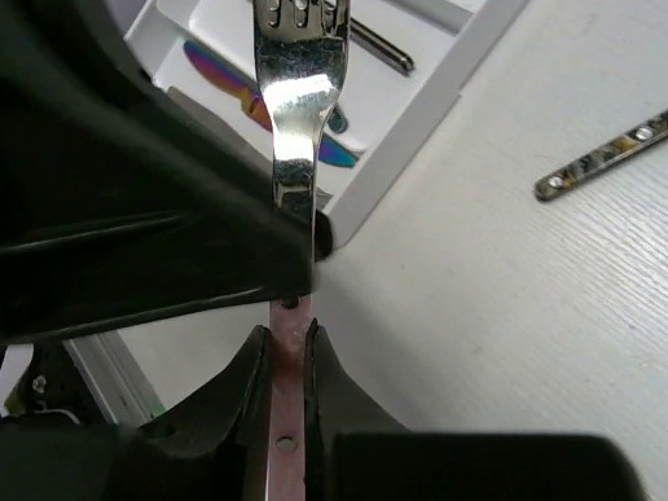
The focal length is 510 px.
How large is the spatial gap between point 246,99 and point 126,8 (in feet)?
0.73

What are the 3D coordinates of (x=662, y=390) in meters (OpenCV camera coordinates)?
(0.160, 0.068, 0.248)

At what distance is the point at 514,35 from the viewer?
0.32 m

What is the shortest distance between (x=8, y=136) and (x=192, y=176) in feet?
0.15

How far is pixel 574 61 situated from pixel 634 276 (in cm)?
12.8

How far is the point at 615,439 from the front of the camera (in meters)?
0.25

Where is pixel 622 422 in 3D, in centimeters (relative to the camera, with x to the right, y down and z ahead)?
(14.4, 8.6, 25.3)

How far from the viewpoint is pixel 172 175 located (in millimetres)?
122

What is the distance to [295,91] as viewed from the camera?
0.14 m

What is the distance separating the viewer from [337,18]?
127mm

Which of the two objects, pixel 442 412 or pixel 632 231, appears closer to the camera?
pixel 632 231

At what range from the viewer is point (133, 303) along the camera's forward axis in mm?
128

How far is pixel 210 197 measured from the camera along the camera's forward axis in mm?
123

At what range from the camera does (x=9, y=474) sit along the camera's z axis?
0.100 ft

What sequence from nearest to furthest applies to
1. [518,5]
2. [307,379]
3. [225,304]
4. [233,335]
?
[307,379] → [225,304] → [518,5] → [233,335]

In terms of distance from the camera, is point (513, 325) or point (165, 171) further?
point (513, 325)

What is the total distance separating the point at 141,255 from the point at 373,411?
0.244ft

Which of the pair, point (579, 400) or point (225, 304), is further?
point (579, 400)

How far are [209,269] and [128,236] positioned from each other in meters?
0.02

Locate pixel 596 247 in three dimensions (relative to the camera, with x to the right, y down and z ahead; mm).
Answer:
(139, -1, 275)

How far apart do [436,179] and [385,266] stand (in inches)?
2.49

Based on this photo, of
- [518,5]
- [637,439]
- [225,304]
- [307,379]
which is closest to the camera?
[307,379]

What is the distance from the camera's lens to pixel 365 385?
319 millimetres
